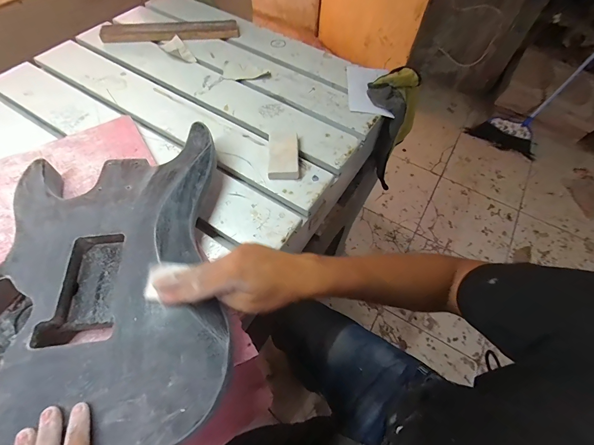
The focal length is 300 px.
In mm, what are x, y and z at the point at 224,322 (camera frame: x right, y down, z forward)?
(-81, 112, 335)

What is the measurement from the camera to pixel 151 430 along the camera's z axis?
0.275 meters

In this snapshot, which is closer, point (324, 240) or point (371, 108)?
point (371, 108)

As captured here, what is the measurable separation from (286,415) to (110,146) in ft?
3.139

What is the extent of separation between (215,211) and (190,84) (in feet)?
1.071

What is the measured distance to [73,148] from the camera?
50.0 cm

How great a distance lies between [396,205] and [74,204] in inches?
50.89

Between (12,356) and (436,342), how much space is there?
3.935 ft

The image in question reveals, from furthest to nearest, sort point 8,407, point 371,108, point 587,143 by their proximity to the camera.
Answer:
1. point 587,143
2. point 371,108
3. point 8,407

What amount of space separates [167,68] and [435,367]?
1.250 meters

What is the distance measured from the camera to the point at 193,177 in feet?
1.409

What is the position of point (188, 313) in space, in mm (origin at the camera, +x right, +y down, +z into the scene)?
(-119, 101, 330)

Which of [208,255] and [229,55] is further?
[229,55]

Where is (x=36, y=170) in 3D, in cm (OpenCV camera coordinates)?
(-36.3, -7.3, 41.8)

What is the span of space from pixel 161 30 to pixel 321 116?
44.1 centimetres

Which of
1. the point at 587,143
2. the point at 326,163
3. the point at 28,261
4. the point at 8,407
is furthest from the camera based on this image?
the point at 587,143

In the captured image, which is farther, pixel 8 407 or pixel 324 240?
pixel 324 240

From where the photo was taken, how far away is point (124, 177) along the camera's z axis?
425mm

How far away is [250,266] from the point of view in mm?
323

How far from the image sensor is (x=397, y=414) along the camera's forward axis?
0.509 metres

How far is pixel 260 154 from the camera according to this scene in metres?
0.521

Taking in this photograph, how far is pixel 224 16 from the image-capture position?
752mm

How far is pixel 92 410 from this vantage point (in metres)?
0.279
